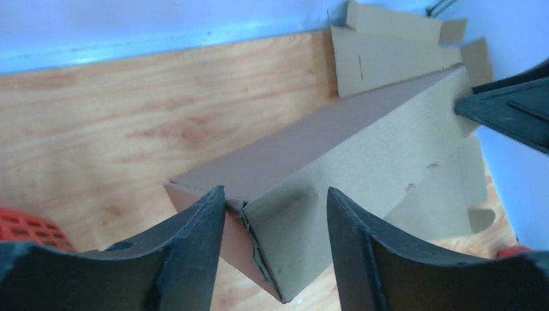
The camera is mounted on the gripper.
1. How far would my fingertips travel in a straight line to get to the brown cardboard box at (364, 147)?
7.1 cm
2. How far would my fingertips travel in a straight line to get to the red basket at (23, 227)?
27.7 cm
